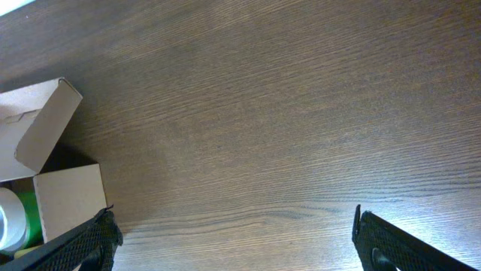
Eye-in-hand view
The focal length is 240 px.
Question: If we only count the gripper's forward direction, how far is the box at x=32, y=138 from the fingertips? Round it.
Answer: 19 cm

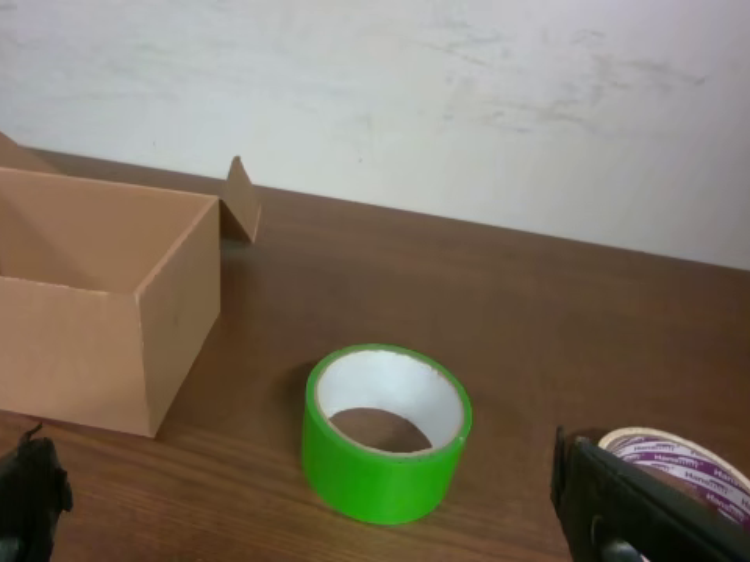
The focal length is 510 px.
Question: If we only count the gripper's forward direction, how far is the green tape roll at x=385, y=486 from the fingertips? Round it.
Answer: 11 cm

